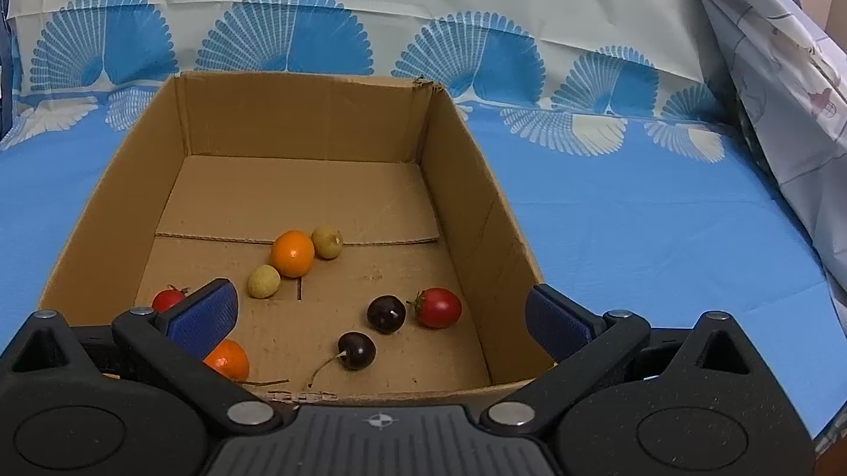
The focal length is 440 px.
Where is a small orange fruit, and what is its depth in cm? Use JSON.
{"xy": [292, 250], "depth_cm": 35.0}
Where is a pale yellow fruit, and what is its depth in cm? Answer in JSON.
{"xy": [266, 279], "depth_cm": 33.3}
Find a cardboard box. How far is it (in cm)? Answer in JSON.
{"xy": [230, 161], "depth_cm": 47.6}
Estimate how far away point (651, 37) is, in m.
0.72
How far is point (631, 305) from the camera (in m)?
0.39
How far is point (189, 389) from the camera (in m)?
0.06
